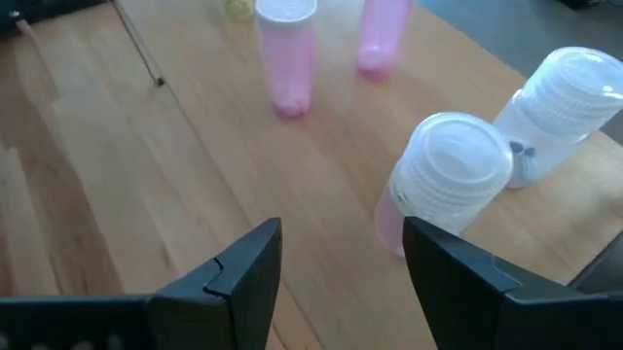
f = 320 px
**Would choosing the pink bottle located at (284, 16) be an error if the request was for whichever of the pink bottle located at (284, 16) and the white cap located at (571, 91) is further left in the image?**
no

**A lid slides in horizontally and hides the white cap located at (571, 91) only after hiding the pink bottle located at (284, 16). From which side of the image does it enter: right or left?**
left

